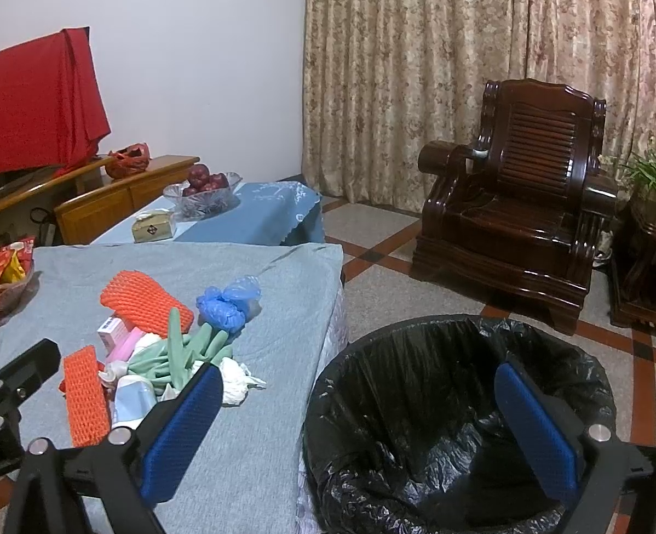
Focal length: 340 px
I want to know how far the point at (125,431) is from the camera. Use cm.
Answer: Approximately 6.8 centimetres.
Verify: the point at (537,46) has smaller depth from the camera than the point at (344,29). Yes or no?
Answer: Yes
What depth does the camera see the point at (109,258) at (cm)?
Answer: Somewhere near 74.9 centimetres.
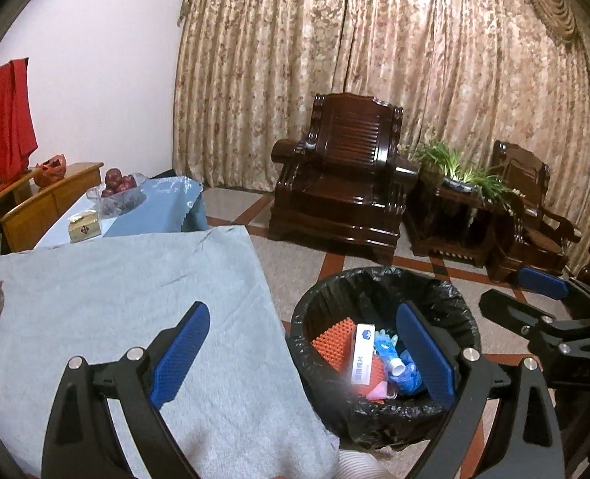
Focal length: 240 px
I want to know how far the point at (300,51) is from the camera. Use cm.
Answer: Approximately 160.4 centimetres.
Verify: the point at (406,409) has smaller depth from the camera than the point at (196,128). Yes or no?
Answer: Yes
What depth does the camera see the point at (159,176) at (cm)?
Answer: Somewhere near 223.8 centimetres.
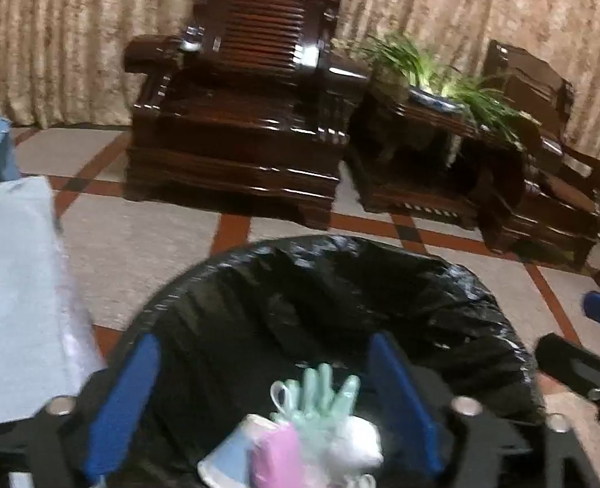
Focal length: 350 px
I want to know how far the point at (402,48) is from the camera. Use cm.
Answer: Approximately 136.8 centimetres.
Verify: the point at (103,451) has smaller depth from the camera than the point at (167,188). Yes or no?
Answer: Yes
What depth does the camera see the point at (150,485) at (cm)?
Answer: Somewhere near 14.2 centimetres.
